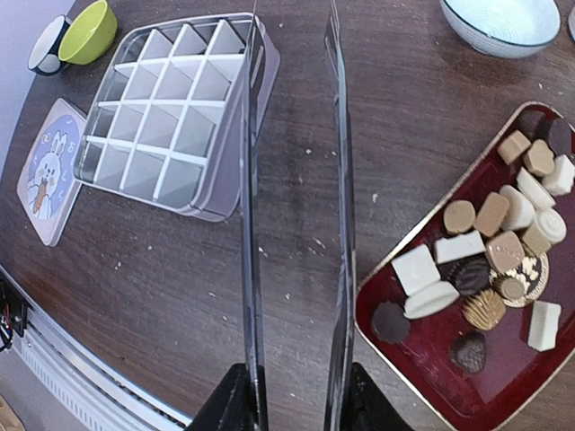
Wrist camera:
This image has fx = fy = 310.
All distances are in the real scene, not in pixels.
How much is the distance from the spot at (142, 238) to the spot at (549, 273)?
0.373 metres
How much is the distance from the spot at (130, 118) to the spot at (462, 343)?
0.353 metres
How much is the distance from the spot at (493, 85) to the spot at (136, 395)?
0.479 metres
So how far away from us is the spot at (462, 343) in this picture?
0.182 metres
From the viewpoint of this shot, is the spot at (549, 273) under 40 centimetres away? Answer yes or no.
Yes
